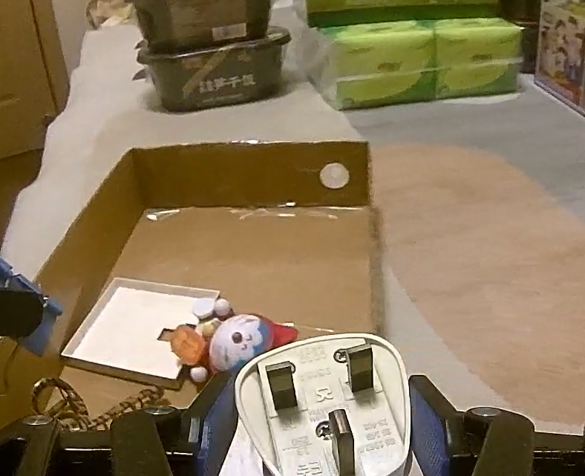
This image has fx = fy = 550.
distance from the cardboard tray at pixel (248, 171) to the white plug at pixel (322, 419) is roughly 0.366 meters
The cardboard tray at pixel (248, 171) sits 0.479 meters from the camera.
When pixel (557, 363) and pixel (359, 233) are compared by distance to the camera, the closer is pixel (557, 363).
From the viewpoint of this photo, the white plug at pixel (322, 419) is 0.130 meters away.
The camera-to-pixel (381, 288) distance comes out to 0.402 meters.
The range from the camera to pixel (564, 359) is 0.325 meters.
